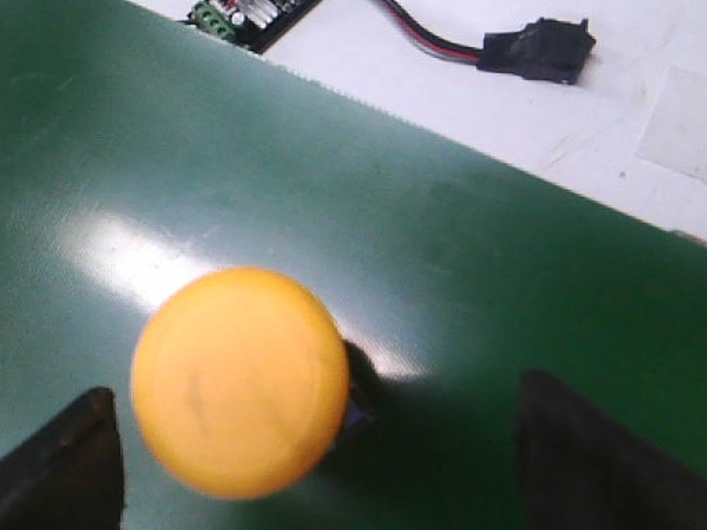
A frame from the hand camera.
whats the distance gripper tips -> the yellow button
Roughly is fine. 19 millimetres
